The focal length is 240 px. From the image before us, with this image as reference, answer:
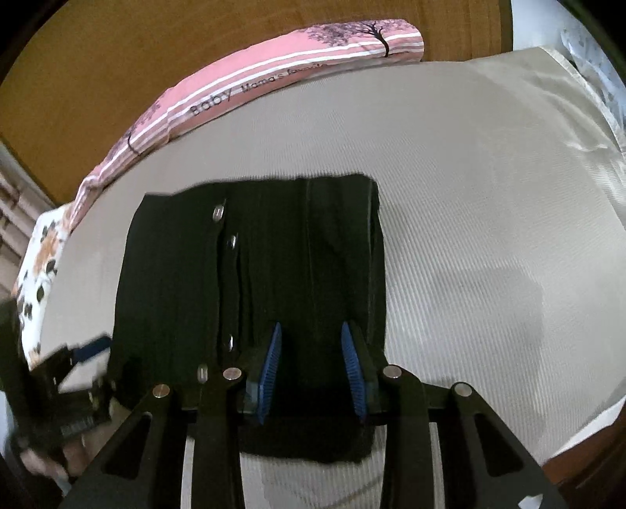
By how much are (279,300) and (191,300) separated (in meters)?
0.073

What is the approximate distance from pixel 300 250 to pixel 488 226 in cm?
15.4

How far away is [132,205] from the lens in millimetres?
349

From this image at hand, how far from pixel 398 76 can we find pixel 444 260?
0.370 meters

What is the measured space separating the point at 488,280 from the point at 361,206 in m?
0.107

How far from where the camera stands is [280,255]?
0.147 meters

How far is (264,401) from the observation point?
71 millimetres

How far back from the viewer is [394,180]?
7.99 inches

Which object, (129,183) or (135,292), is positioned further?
(129,183)

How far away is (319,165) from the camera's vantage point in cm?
23.7

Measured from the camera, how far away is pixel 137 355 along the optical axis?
0.157 meters

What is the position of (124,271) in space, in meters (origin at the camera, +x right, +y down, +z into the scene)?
(-0.201, 0.006, 0.197)

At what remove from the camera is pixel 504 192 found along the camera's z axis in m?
0.165

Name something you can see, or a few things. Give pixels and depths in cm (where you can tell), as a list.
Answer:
- sheet [488, 215]: 16.1 cm
- floral pillow [39, 266]
- pants [273, 266]: 14.6 cm

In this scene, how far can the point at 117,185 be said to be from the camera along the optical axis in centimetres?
45.3

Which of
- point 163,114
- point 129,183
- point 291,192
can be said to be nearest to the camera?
point 291,192

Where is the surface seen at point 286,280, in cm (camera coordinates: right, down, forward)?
(-1.6, 0.8, 14.2)

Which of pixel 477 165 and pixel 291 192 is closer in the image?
pixel 291 192
